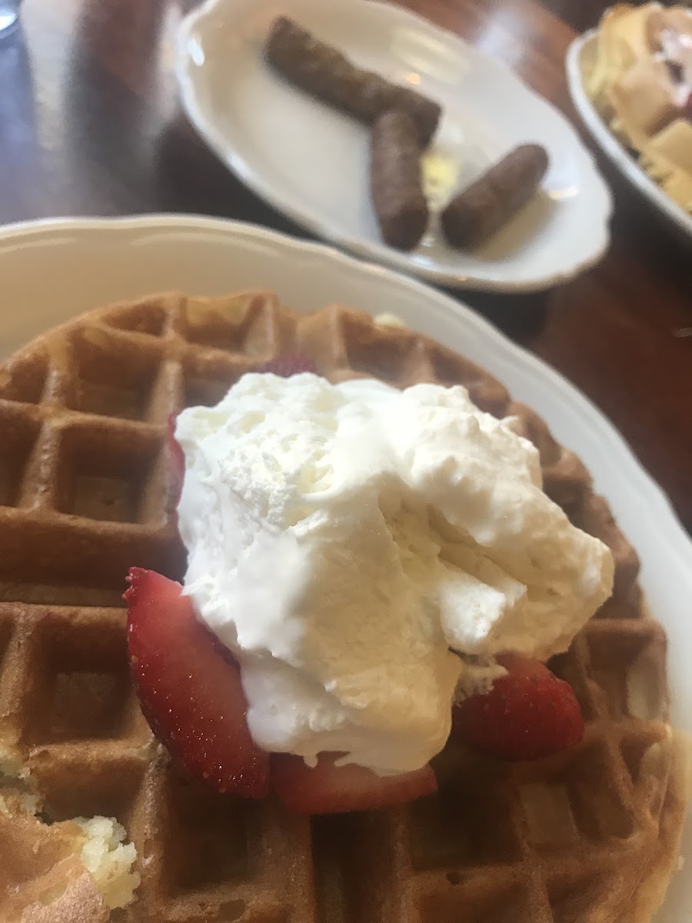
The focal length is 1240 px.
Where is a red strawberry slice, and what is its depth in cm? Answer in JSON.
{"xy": [191, 688], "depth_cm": 22.7}
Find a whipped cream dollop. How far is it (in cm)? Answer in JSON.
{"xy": [370, 558], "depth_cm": 22.9}
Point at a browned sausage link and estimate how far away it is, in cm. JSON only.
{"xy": [342, 78], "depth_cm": 44.7}
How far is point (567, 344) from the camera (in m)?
0.409
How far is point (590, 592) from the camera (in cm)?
24.9
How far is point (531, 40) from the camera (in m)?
0.562
